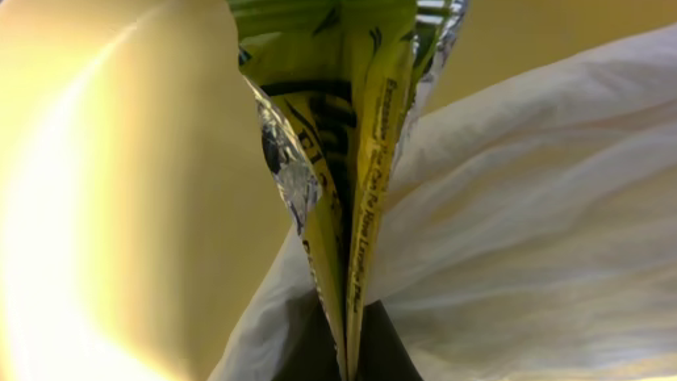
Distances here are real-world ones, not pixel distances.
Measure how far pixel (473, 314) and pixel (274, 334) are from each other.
approximately 4.3 centimeters
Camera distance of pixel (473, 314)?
approximately 9.3 centimeters
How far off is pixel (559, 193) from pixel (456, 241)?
approximately 2.4 centimeters
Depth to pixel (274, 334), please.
approximately 8.8 centimeters
